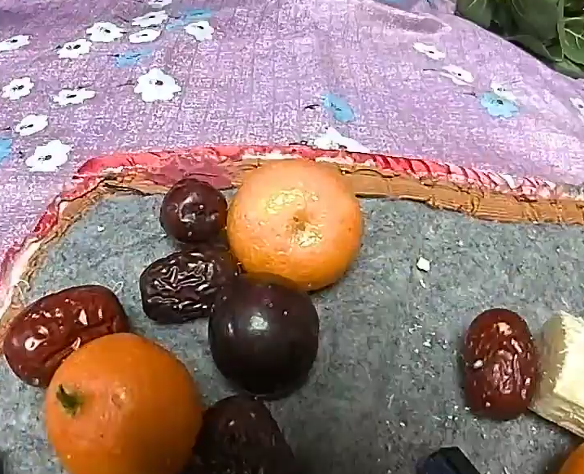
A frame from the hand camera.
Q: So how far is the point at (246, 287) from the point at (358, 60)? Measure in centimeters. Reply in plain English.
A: Straight-line distance, the point at (246, 287) to the point at (358, 60): 18.6 centimeters.
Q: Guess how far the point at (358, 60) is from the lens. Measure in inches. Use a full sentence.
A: The point at (358, 60) has a depth from the camera of 10.2 inches.
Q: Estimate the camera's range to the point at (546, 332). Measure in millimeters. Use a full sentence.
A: The depth of the point at (546, 332) is 123 millimeters.
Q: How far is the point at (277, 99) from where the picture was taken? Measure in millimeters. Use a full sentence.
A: Looking through the camera, the point at (277, 99) is about 222 millimeters away.
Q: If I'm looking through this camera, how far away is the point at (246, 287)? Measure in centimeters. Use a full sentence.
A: The camera sees the point at (246, 287) at a depth of 11.5 centimeters.
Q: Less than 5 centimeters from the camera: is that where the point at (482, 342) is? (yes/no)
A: No.
